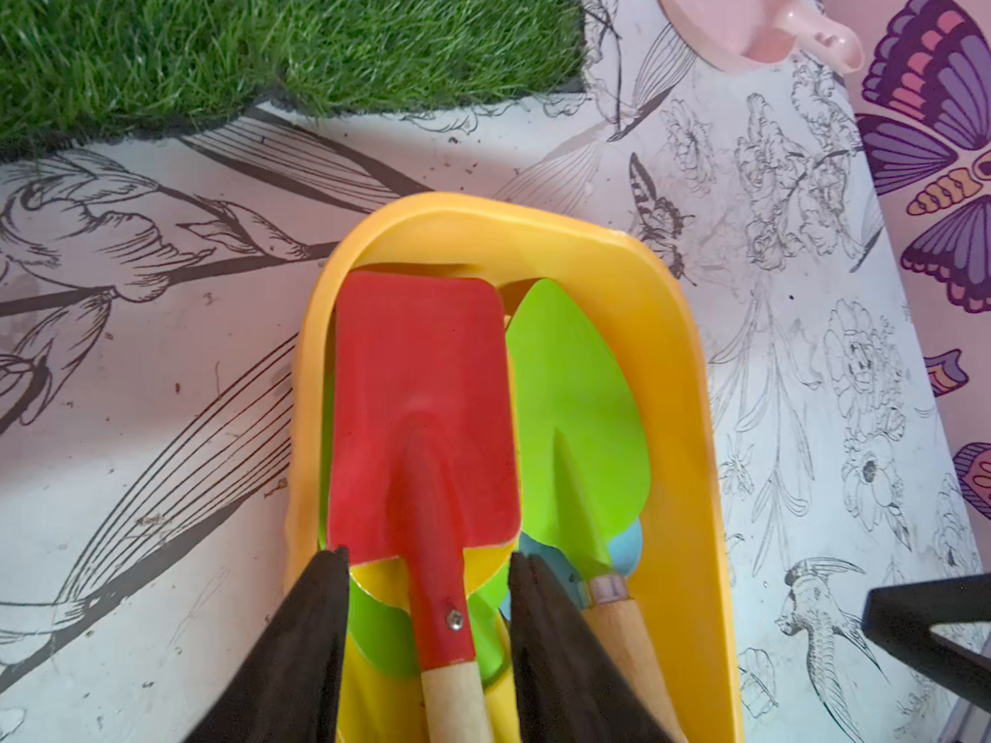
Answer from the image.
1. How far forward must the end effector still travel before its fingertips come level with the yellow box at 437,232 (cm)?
In the pointing direction, the distance still to close between the jaws and the yellow box at 437,232 is 8.9 centimetres.
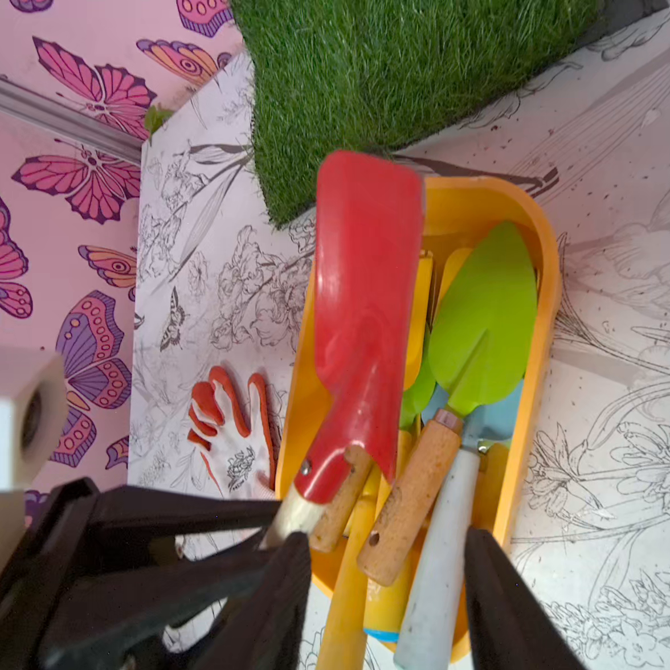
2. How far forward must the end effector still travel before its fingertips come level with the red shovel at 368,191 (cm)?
In the pointing direction, the distance still to close between the jaws and the red shovel at 368,191 is 6.7 centimetres.
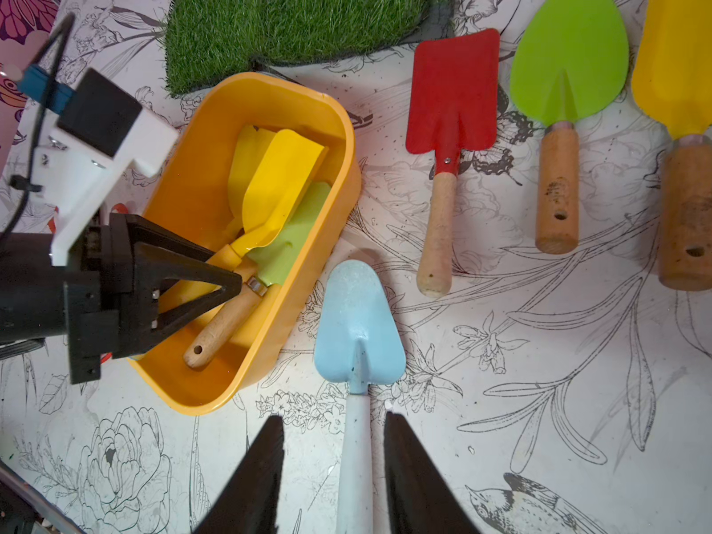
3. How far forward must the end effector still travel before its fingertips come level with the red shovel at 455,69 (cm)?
In the pointing direction, the distance still to close between the jaws and the red shovel at 455,69 is 22.0 centimetres.
